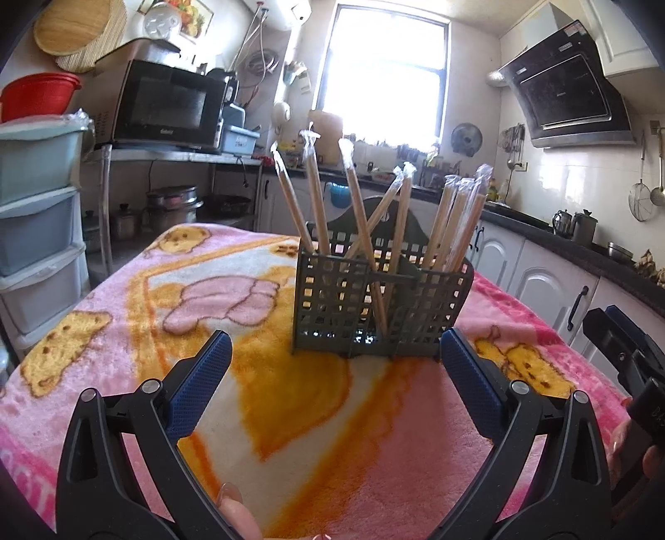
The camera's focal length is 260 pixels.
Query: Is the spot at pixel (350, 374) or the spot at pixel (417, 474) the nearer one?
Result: the spot at pixel (417, 474)
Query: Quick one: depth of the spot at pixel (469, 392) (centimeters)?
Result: 7.5 centimetres
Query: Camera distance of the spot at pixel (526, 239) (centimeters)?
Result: 72.1 centimetres
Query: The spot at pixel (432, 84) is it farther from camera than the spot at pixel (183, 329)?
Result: yep
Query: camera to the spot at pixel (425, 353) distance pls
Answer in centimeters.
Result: 26.8 centimetres
